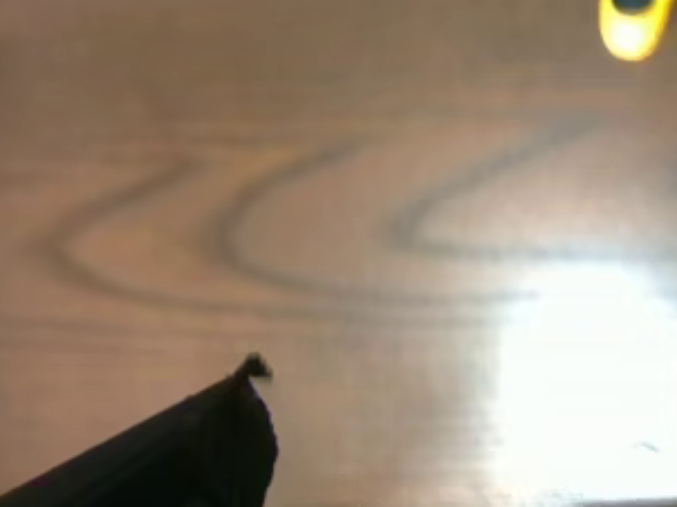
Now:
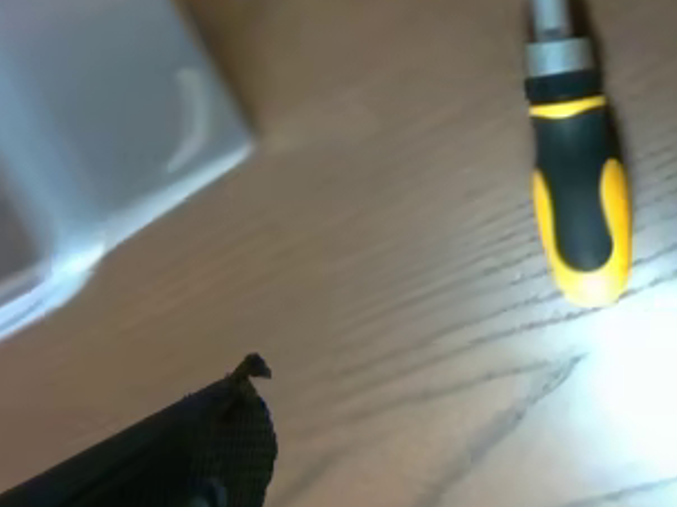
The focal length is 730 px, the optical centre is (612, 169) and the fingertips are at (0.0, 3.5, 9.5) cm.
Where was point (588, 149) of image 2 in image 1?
out of view
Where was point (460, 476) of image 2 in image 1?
[453, 194]
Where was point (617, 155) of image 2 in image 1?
out of view
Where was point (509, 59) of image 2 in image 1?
out of view
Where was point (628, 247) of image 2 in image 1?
[668, 12]
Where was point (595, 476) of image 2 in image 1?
[561, 231]
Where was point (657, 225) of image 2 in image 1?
out of view
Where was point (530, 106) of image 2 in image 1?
out of view
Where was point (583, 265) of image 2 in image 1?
[628, 8]
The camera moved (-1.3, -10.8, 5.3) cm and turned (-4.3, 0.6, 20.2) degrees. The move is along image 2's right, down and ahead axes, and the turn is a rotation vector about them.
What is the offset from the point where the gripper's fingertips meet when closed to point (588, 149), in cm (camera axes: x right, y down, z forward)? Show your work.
In image 1: out of view, so can't triangulate
Estimated depth: about 21.8 cm
Right of the camera = (x - centre x) * depth / focal length = (588 - 612) * 21.8 / 730 = -0.7 cm
Down from the camera = (y - centre y) * depth / focal length = (149 - 169) * 21.8 / 730 = -0.6 cm
From the fingertips = (right, down, depth) - fingertips = (-0.7, -0.6, 21.8) - (0.0, 3.5, 9.5) = (-0.7, -4.1, 12.3) cm
Between the fingers? no
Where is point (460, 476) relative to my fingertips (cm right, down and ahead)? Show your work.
In image 1: (453, 194)
Lens distortion: small
Corrected for the turn = (453, 194) rotated by (4.3, -0.6, -20.2) degrees = (454, 195)
Parallax in y = 195 - 476 = -281 px
Pixels from centre = 195 - 169 = 26 px
Depth = (focal length * move down - pixels from centre * move ahead) / parallax = (730 * (-10.8) - 26 * 5.3) / (-281) = (-7884 - 137.8) / (-281) = -8021.8 / (-281) = 28.5 cm
Right of the camera = (x - centre x) * depth / focal length = (460 - 612) * 28.5 / 730 = -5.9 cm
Down from the camera = (y - centre y) * depth / focal length = (476 - 169) * 28.5 / 730 = 12.0 cm
From the fingertips = (right, down, depth) - fingertips = (-5.9, 12.0, 28.5) - (0.0, 3.5, 9.5) = (-5.9, 8.5, 19.0) cm
Between the fingers? no
